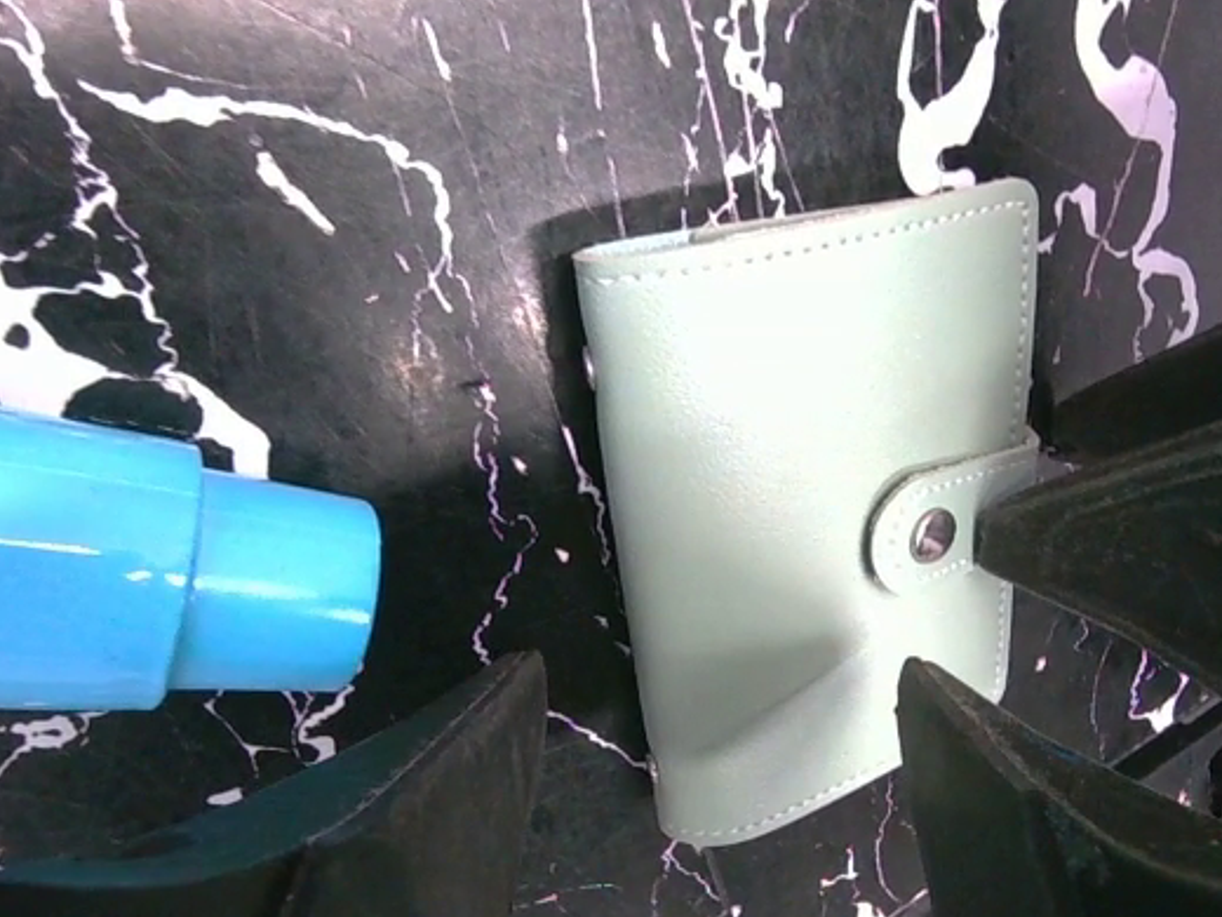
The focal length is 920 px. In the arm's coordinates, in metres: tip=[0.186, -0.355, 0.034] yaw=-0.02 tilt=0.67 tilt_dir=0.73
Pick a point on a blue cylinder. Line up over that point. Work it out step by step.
Blue cylinder: at (160, 588)
Spot straight below the gripper: (714, 677)
Gap right in the picture ≈ -0.072 m
Gap up in the picture ≈ 0.038 m
Picture right, in the arm's axes = (cos(yaw), sin(yaw)) = (cos(-0.02), sin(-0.02)) = (1.000, -0.020)
Picture up, in the arm's axes = (-sin(yaw), cos(yaw)) = (0.020, 1.000)
Move = gap right * picture right + gap up * picture up = -0.072 * (1.000, -0.020) + 0.038 * (0.020, 1.000) = (-0.071, 0.039) m
New position = tip + move = (0.186, -0.355) + (-0.071, 0.039) = (0.115, -0.316) m
Length of the move = sqrt((-0.071)^2 + 0.039^2) = 0.081 m
Lined up before the move (within 0.02 m)? 0.081 >= 0.02, so no
